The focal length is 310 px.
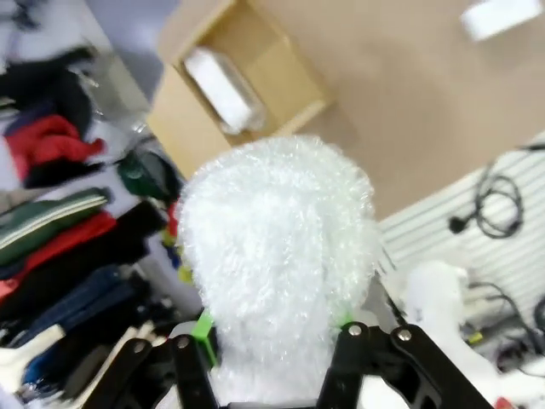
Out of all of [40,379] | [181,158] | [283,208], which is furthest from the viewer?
[40,379]

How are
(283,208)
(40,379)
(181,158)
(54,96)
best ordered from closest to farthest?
(283,208), (181,158), (40,379), (54,96)

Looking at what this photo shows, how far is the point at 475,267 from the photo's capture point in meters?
0.66

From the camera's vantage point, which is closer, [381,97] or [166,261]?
[381,97]

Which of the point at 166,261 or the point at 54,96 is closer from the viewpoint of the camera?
the point at 54,96

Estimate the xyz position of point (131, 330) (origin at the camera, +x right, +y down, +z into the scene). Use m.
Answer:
(-0.657, 0.555, 1.244)

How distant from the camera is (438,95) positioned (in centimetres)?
44.5

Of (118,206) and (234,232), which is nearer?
(234,232)

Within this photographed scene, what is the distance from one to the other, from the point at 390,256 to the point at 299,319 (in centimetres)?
69.8

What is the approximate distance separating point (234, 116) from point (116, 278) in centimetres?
108.2

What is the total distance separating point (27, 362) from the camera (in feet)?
2.62

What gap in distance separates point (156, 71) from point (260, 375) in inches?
76.28

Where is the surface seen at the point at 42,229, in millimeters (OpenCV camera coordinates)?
(-926, 82, 986)

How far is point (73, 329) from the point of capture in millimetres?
997

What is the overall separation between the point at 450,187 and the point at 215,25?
0.58 metres

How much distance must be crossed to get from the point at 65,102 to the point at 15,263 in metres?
1.08

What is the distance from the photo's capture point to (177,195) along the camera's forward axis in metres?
1.74

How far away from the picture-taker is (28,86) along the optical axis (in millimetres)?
1376

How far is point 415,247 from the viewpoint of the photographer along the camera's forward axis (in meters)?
0.70

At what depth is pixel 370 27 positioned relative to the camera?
0.44m

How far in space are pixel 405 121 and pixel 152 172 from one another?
4.996 feet

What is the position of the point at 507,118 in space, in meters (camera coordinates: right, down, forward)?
(0.398, -0.156, 0.408)

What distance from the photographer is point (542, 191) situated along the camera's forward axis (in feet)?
1.71
